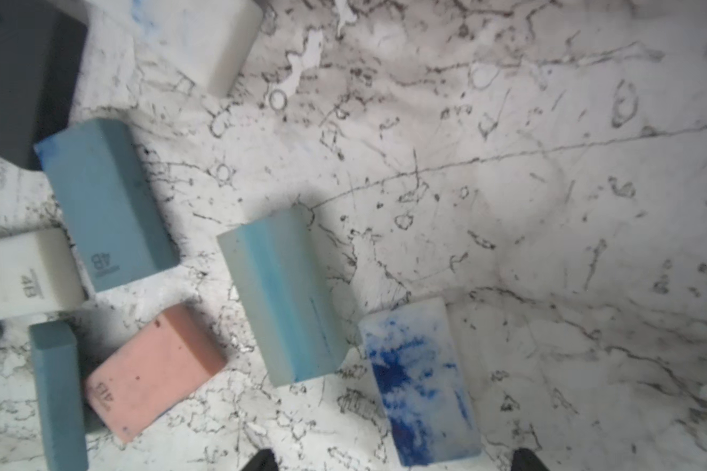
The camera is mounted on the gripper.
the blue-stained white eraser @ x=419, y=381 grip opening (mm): 25
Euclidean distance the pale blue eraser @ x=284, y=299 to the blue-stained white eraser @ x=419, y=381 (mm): 44
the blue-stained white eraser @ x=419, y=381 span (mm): 46
